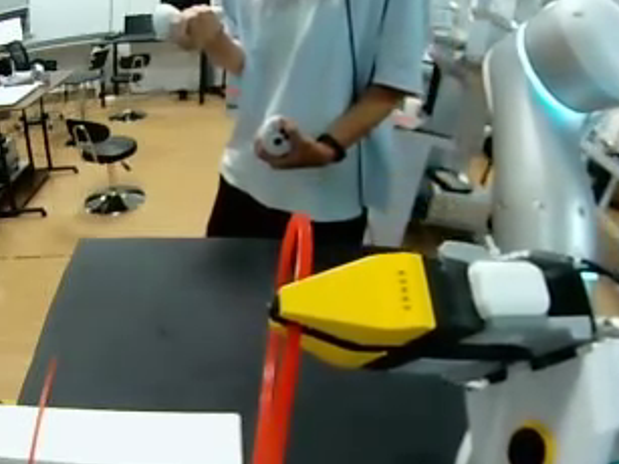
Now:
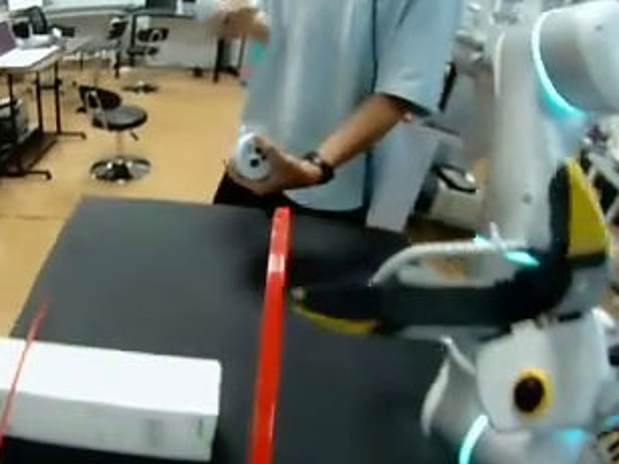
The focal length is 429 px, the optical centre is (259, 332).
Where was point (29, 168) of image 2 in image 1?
[23, 207]
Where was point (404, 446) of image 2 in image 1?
[425, 463]
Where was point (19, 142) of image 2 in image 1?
[10, 180]
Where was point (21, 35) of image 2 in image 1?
[3, 72]
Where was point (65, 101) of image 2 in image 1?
[53, 135]
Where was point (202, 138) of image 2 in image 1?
[193, 162]
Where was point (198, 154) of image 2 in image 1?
[190, 179]
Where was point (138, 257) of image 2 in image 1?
[143, 301]
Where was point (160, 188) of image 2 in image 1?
[155, 218]
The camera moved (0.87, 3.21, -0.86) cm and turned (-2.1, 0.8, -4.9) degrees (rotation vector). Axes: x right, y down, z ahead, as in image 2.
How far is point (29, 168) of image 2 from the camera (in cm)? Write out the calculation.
Match in image 1: (23, 207)
Lens distortion: too large to triangulate
Depth ≈ 225.6 cm
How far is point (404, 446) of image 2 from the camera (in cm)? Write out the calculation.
Match in image 1: (425, 463)
Lens distortion: too large to triangulate
Depth ≈ 52.2 cm
